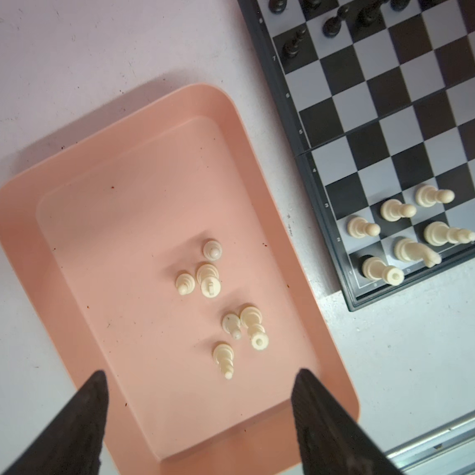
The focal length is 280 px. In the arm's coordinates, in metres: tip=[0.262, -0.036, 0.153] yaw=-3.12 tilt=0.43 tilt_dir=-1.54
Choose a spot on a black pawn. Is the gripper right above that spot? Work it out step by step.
Black pawn: pixel (333, 25)
Where the gripper would land: (195, 289)
Offset right in the image ≈ 0.100 m
Offset up in the image ≈ 0.187 m
Image right, in the arm's axes = (cos(yaw), sin(yaw)) = (cos(-3.12), sin(-3.12)) = (-1.000, -0.022)
Image up, in the arm's axes = (-sin(yaw), cos(yaw)) = (0.022, -1.000)
Move = offset right · image right + offset up · image up = 0.100 · (-1.000, -0.022) + 0.187 · (0.022, -1.000) = (-0.096, -0.189) m
New position = tip + move = (0.262, -0.036) + (-0.096, -0.189) = (0.166, -0.225) m
Distance to move = √((-0.096)² + (-0.189)²) = 0.212 m
Lined up (within 0.02 m)? 0.212 ≥ 0.02, so no
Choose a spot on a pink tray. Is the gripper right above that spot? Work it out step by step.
Pink tray: pixel (106, 219)
Where the gripper would land: (195, 289)
Offset right in the image ≈ -0.075 m
Offset up in the image ≈ 0.057 m
Image right, in the arm's axes = (cos(yaw), sin(yaw)) = (cos(-3.12), sin(-3.12)) = (-1.000, -0.022)
Image up, in the arm's axes = (-sin(yaw), cos(yaw)) = (0.022, -1.000)
Move = offset right · image right + offset up · image up = -0.075 · (-1.000, -0.022) + 0.057 · (0.022, -1.000) = (0.076, -0.055) m
New position = tip + move = (0.262, -0.036) + (0.076, -0.055) = (0.338, -0.091) m
Distance to move = √(0.076² + (-0.055)²) = 0.094 m
Lined up (within 0.02 m)? 0.094 ≥ 0.02, so no
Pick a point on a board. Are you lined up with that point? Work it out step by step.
Board: pixel (435, 96)
Where the gripper would land: (195, 289)
Offset right in the image ≈ 0.183 m
Offset up in the image ≈ 0.143 m
Image right, in the arm's axes = (cos(yaw), sin(yaw)) = (cos(-3.12), sin(-3.12)) = (-1.000, -0.022)
Image up, in the arm's axes = (-sin(yaw), cos(yaw)) = (0.022, -1.000)
Move = offset right · image right + offset up · image up = 0.183 · (-1.000, -0.022) + 0.143 · (0.022, -1.000) = (-0.180, -0.147) m
New position = tip + move = (0.262, -0.036) + (-0.180, -0.147) = (0.082, -0.183) m
Distance to move = √((-0.180)² + (-0.147)²) = 0.232 m
Lined up (within 0.02 m)? 0.232 ≥ 0.02, so no
